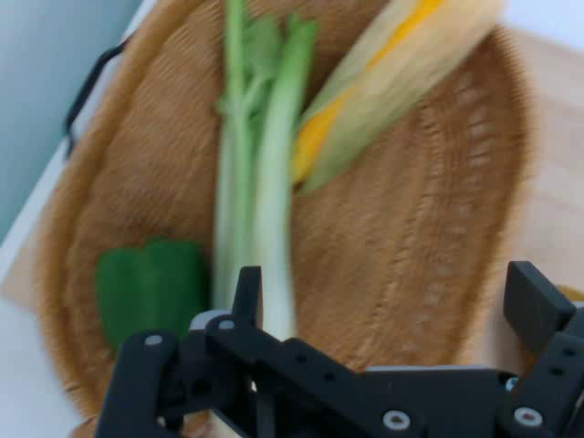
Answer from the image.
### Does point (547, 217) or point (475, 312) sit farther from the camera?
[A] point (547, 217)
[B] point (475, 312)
[A]

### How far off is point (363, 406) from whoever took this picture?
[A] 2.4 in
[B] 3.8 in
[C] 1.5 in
[B]

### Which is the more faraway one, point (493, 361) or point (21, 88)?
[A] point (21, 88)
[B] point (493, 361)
[A]

